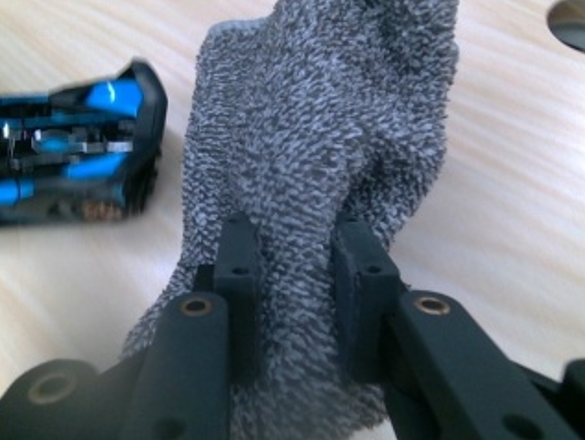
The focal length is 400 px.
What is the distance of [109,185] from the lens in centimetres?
15.3

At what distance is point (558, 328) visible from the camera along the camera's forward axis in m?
0.15

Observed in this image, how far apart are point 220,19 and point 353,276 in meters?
0.21

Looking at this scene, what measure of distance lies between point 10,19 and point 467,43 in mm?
281

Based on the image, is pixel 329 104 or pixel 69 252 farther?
pixel 69 252

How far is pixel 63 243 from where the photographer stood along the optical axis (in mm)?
170

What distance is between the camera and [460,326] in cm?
6.7

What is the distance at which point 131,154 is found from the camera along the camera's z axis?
15.7cm

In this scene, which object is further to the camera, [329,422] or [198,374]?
[329,422]

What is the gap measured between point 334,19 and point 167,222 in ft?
0.36

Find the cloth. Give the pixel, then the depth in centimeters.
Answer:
[325,135], 9.3 centimeters

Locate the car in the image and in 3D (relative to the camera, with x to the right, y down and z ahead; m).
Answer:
(19, 154), at (-0.115, -0.028, 0.157)

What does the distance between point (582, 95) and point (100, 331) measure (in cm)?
23.9

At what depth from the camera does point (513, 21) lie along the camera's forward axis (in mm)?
224

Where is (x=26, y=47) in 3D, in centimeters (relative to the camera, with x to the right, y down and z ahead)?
(-16.5, -10.8, 23.2)

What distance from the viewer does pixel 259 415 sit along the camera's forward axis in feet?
0.27

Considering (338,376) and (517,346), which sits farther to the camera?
(517,346)

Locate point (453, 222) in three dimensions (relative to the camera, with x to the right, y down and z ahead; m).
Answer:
(0.065, 0.001, 0.171)

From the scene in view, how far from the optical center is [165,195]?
180 millimetres
